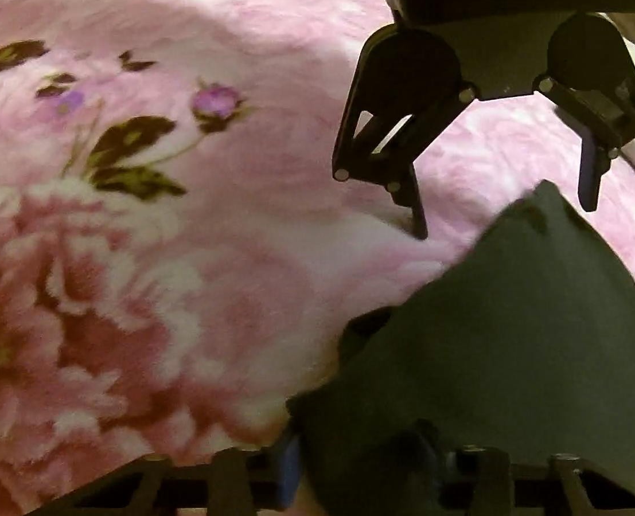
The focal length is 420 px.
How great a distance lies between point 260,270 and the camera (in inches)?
7.26

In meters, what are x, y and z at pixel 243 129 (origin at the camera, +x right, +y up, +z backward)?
(-0.042, 0.073, -0.229)

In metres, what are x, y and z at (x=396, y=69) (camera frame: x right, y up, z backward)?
(0.032, 0.081, -0.166)

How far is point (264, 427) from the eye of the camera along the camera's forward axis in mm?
148

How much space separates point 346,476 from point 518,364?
0.110 meters

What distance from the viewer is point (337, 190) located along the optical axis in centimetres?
22.4

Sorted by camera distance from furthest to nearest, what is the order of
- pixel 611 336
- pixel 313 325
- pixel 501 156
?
pixel 501 156 → pixel 611 336 → pixel 313 325

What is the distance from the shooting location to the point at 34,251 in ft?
0.514

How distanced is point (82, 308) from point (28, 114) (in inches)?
5.38

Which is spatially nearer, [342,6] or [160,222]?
[160,222]

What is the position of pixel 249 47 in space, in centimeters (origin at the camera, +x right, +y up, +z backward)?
(-5.1, 15.4, -27.8)

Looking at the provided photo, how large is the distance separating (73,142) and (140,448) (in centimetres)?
15.8

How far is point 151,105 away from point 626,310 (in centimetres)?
33.8

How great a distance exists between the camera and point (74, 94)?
211 millimetres

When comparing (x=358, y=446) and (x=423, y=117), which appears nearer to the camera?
(x=358, y=446)

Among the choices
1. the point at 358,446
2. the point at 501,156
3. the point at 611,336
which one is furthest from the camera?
the point at 501,156

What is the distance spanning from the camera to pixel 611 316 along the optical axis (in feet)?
0.757

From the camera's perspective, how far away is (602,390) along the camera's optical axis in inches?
7.72

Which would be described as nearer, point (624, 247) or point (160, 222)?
point (160, 222)

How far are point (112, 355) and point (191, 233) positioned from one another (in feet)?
0.214

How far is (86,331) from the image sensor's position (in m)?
0.147

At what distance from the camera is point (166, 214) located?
186 mm

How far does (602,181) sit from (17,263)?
0.488 m
